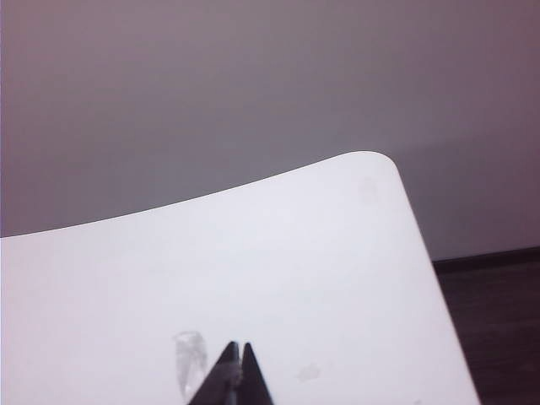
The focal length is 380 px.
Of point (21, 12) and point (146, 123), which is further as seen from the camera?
point (146, 123)

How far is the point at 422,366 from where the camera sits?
0.863ft

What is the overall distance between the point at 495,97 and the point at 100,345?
0.793m

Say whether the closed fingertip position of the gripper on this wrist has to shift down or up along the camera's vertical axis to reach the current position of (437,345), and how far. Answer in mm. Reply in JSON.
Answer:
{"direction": "down", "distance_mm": 64}

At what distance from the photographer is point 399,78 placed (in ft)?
2.433

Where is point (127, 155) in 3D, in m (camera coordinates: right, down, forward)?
(-0.325, -0.101, 0.850)

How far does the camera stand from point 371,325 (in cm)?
29.7

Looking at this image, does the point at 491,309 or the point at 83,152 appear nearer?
the point at 83,152

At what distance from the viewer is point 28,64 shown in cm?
70.9

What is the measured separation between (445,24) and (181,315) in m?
0.651

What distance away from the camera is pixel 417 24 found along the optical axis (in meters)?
0.679

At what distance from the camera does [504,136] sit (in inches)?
31.97

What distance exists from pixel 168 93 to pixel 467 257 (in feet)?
2.907

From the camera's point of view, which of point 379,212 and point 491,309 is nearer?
point 379,212

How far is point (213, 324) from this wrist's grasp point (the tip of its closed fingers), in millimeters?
261

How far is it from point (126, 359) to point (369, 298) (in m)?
0.218

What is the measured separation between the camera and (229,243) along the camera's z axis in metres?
0.416

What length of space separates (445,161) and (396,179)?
51.4 centimetres

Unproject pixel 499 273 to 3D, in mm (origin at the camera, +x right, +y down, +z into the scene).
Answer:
(630, 203, 1080)

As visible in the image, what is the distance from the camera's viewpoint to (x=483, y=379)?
898 millimetres

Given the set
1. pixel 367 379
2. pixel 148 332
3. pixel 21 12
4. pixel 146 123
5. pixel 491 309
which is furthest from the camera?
pixel 491 309

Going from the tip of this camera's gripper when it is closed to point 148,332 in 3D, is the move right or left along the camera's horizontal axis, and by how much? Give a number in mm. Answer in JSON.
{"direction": "left", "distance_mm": 107}

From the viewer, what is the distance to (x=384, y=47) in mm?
705

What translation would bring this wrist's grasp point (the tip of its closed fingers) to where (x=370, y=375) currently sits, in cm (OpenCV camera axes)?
(7.6, 8.5, 17.3)

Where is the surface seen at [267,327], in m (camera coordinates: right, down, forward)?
(-0.007, 0.106, 0.323)

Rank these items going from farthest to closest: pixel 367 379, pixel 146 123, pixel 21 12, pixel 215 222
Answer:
pixel 146 123 → pixel 21 12 → pixel 215 222 → pixel 367 379

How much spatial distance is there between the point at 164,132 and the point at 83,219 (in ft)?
1.157
